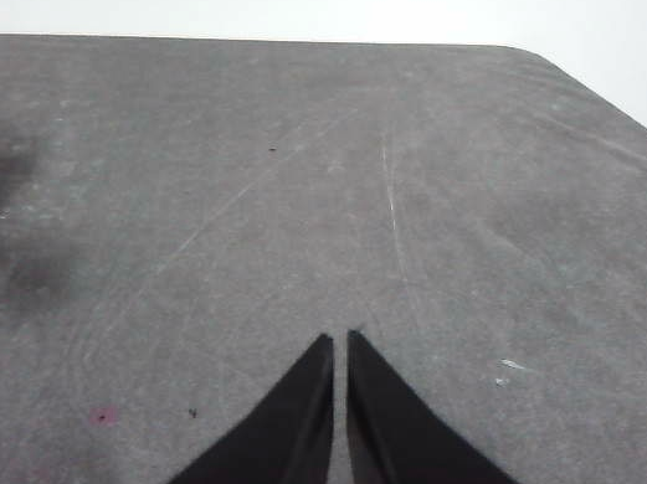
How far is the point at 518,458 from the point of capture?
24.1 centimetres

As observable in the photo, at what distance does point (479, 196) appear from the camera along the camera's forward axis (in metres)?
0.416

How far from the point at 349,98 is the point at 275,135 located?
0.393ft

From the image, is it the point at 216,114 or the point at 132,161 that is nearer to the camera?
the point at 132,161

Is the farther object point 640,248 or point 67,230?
point 640,248

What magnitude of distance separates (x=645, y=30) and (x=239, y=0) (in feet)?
1.698

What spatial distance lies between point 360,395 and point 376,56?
24.86 inches

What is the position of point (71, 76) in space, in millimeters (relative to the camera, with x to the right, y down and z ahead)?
(-241, -159, 539)

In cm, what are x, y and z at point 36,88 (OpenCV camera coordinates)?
(-25.8, -13.8, 50.8)

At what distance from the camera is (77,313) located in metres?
0.289

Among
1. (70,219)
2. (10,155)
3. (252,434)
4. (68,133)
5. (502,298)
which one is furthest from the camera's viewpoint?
(68,133)

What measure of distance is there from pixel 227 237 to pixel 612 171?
0.332 m

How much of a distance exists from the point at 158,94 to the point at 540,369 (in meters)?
0.406

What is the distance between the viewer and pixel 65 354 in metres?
0.268

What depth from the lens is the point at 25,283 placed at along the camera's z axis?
30.3cm

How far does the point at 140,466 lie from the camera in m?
0.226

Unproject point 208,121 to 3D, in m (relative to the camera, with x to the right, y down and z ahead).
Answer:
(-0.100, -0.105, 0.482)

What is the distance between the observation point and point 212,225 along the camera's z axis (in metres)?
0.359

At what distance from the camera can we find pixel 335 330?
0.292m

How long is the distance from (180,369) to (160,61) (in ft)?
1.396

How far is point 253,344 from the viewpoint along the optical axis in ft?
0.922

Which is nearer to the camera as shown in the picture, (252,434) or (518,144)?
(252,434)

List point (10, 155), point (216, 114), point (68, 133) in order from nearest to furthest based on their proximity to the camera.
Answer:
point (10, 155) < point (68, 133) < point (216, 114)
